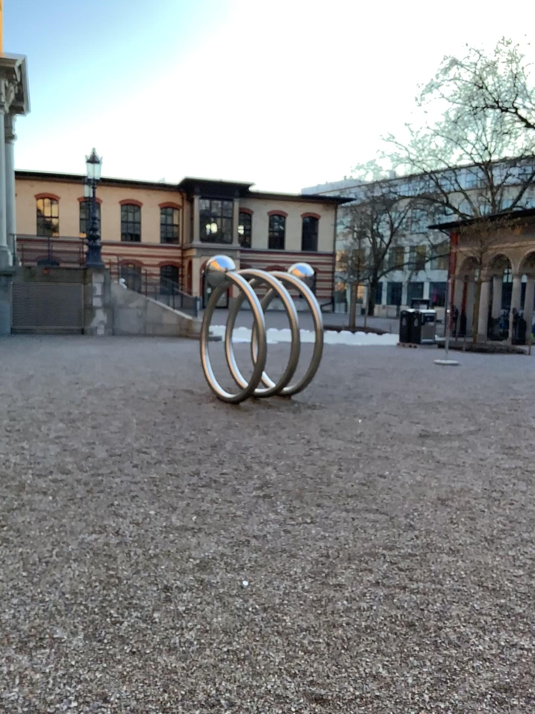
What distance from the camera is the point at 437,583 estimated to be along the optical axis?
11.1 ft

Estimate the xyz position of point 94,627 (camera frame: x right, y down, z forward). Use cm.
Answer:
(-81, 131, 282)

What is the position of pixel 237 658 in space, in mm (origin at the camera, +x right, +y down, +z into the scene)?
(-130, 1361, 2627)

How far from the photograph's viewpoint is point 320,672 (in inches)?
101

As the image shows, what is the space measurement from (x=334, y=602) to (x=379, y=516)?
1370 mm

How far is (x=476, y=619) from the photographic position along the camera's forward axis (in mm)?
3023

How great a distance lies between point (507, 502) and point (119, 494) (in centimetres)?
306

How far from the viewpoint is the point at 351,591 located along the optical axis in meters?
3.25

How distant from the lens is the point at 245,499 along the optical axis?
4.62 metres

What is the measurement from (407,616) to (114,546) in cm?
179

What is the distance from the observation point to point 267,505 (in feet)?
14.9

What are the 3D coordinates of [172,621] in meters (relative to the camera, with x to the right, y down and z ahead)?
(-0.45, 1.32, 2.88)

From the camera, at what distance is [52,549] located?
3.63 metres

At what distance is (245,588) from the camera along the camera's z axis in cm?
323

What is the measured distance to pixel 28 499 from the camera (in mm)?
4438
